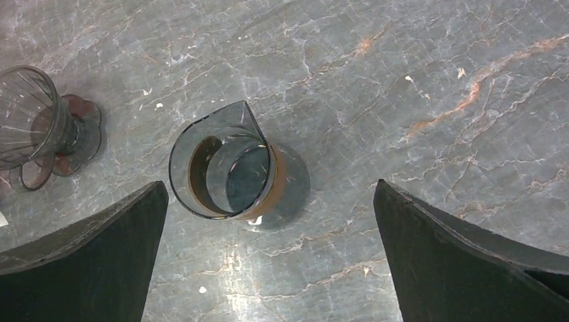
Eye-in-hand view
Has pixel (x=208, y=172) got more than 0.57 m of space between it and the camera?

No.

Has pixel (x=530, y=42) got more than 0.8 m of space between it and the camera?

No.

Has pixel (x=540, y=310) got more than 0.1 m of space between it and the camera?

No.

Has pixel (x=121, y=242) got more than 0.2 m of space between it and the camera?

No.

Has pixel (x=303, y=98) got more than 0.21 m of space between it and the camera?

Yes.

